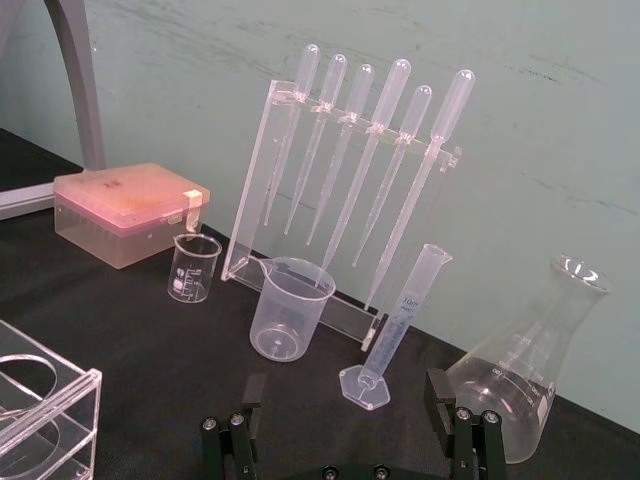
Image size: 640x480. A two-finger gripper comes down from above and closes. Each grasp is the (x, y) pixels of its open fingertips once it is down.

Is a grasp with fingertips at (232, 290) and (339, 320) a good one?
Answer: Yes

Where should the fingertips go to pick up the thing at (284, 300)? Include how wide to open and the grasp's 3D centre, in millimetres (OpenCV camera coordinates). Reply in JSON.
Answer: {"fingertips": [[237, 288], [335, 322]], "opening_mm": 83, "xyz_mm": [-30, 47, 314]}

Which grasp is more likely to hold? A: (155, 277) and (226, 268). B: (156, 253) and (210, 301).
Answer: B

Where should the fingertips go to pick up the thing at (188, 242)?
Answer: [[170, 254], [216, 293]]

